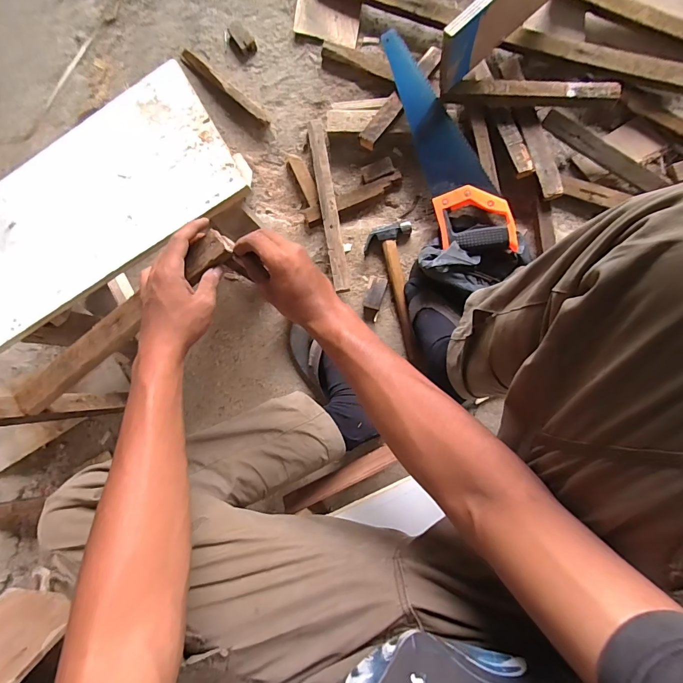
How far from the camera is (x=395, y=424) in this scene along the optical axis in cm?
34.5

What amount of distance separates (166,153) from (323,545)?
524 millimetres

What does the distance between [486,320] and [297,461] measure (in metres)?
0.321

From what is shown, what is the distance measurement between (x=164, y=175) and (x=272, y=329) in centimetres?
33.1

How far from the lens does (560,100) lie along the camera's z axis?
0.618m

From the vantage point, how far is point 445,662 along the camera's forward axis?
0.264 metres

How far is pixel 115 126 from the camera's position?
20.72 inches

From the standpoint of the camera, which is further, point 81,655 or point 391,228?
point 391,228

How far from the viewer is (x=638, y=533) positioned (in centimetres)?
24.0

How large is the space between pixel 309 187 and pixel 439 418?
567 millimetres

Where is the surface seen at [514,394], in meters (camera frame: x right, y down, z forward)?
(0.148, 0.045, 0.328)

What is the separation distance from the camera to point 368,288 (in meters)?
0.702

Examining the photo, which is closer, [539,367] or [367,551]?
[539,367]

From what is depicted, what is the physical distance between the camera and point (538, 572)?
236mm

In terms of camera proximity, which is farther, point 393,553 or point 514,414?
point 393,553

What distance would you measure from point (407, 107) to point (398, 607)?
0.737 meters

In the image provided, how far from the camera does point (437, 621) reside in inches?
13.38

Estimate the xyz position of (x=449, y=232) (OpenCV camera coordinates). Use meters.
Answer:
(0.186, -0.187, 0.659)

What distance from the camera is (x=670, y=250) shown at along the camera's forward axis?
20.0 cm

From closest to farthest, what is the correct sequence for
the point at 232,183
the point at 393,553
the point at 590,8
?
the point at 393,553 → the point at 232,183 → the point at 590,8

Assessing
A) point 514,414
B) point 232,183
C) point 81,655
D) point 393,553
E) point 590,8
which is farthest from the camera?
point 590,8

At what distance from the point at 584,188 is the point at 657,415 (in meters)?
0.582

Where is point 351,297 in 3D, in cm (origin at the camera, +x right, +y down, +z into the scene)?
(1.8, -8.3, 71.7)
